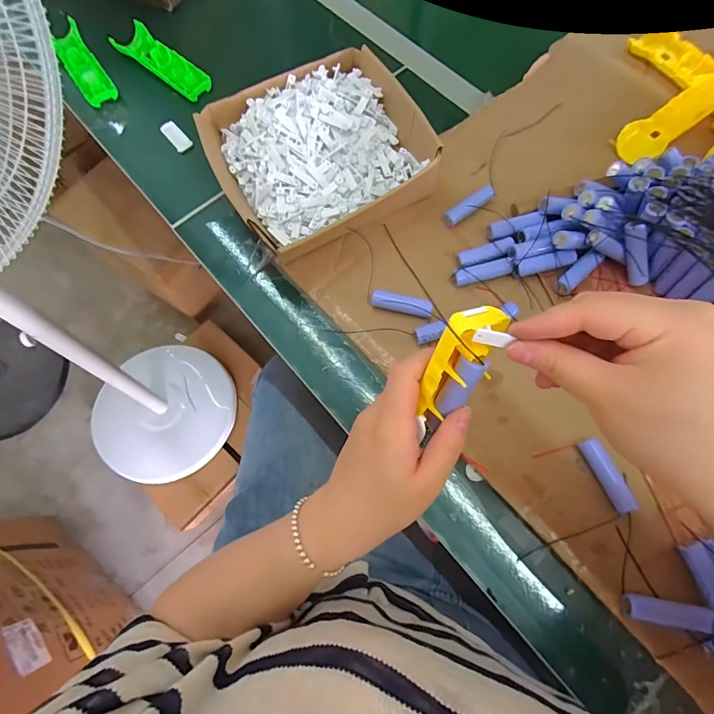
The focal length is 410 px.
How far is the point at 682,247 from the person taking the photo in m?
0.384

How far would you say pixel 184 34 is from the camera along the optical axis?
0.688 meters

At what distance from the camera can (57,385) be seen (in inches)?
47.35

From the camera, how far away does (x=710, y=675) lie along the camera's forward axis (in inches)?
13.35

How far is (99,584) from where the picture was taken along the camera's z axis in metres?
0.916

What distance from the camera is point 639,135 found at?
1.624 feet

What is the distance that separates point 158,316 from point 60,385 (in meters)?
0.335

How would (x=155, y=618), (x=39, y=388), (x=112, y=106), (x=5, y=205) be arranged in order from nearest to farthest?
(x=155, y=618), (x=5, y=205), (x=112, y=106), (x=39, y=388)

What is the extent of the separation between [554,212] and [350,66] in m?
0.313

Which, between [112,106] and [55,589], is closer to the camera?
[112,106]

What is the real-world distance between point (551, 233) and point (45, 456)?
1.306 m

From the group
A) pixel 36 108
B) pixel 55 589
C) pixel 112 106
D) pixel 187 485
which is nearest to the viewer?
pixel 36 108

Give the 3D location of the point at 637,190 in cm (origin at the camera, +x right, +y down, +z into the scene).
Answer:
(28.1, -16.7, 40.6)

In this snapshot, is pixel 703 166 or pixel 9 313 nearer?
pixel 703 166

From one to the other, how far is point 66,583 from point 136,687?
83.1cm

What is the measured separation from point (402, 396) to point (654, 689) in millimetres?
337

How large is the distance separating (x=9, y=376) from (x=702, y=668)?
1554mm

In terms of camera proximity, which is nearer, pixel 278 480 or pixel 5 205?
pixel 5 205

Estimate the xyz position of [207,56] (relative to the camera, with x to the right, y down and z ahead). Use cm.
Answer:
(-26.2, -52.7, 71.1)

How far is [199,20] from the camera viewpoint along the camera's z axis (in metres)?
0.683

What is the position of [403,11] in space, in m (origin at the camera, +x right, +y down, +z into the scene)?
(0.116, -0.867, 1.018)

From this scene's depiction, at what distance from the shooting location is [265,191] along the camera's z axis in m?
0.463

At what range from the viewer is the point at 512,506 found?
382mm
